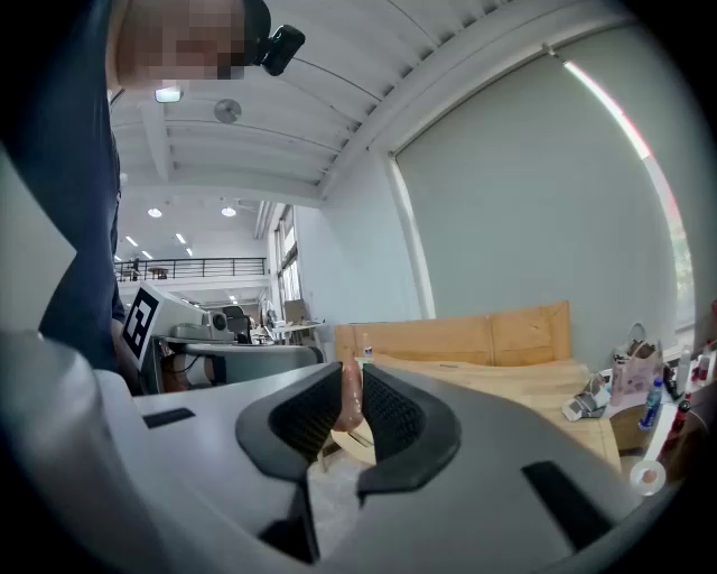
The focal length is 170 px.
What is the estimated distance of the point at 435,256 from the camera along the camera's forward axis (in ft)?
4.086

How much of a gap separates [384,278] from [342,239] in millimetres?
813

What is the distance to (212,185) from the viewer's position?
4.549ft

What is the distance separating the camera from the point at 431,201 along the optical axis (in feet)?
4.054

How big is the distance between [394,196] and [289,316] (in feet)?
7.634

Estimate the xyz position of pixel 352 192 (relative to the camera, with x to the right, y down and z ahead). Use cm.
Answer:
(-6.7, -103.2, 176.4)

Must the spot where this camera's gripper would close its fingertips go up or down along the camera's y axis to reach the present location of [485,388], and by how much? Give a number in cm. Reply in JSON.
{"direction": "down", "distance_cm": 38.7}

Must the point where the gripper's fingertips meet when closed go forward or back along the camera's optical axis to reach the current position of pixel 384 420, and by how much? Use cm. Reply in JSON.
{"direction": "back", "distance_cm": 2.8}

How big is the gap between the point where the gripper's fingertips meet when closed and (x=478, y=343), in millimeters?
1029

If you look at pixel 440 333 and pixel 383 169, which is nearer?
pixel 440 333

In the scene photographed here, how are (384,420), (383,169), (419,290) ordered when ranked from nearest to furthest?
(384,420) → (419,290) → (383,169)

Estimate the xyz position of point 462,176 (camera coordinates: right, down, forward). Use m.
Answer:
(0.766, -0.796, 1.014)

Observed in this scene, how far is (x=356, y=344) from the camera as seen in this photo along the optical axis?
5.517ft

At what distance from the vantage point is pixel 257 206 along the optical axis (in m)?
4.905

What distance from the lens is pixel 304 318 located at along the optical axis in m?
2.761

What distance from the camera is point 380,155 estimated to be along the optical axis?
4.666 ft

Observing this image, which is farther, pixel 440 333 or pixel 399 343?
pixel 399 343

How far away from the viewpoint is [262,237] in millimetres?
6099

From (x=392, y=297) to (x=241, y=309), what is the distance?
2084 mm

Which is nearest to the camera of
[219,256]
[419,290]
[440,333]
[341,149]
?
[440,333]

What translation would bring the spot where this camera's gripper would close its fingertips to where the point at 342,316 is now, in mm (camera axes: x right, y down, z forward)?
(-186, 337, 1901)

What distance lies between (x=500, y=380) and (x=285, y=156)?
8.775 feet

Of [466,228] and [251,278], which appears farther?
[251,278]

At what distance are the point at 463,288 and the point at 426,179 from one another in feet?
3.105

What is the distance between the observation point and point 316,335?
1953mm

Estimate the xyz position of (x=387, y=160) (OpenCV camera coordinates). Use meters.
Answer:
(0.284, -1.219, 1.448)

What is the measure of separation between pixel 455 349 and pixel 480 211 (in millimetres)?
925
